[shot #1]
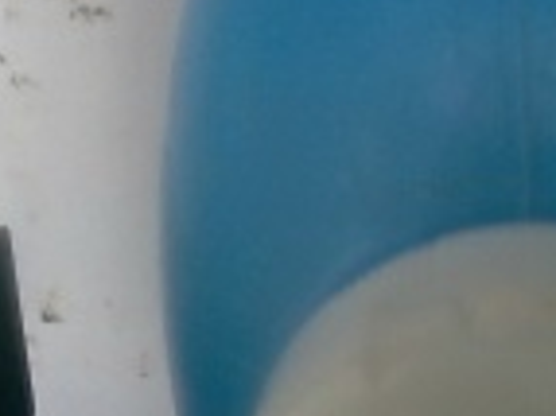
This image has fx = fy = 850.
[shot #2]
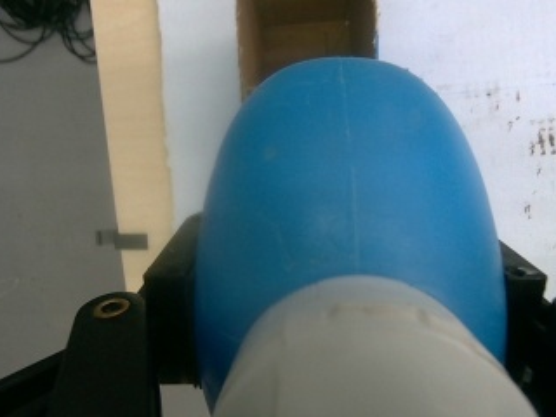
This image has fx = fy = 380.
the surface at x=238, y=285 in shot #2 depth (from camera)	70 millimeters
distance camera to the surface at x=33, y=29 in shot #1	305 millimeters
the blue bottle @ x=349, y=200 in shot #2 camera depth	69 millimeters
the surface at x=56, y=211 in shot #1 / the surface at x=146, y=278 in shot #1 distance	41 millimeters
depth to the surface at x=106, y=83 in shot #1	306 millimeters
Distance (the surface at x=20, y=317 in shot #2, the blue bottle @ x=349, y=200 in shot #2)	1500 millimeters
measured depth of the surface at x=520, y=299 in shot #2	75 millimeters
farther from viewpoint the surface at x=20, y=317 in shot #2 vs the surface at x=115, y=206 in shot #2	the surface at x=20, y=317 in shot #2
